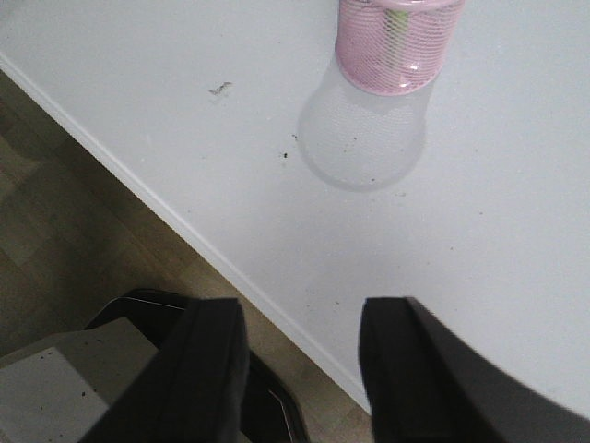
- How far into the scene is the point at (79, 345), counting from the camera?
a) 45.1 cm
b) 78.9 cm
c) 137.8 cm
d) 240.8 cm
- b
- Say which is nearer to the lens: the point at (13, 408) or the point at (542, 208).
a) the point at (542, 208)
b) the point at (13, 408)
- a
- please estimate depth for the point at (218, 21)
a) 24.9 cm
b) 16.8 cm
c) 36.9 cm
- c
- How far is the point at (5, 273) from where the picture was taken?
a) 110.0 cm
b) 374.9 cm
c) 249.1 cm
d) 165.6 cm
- a
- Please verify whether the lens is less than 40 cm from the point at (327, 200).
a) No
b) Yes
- b
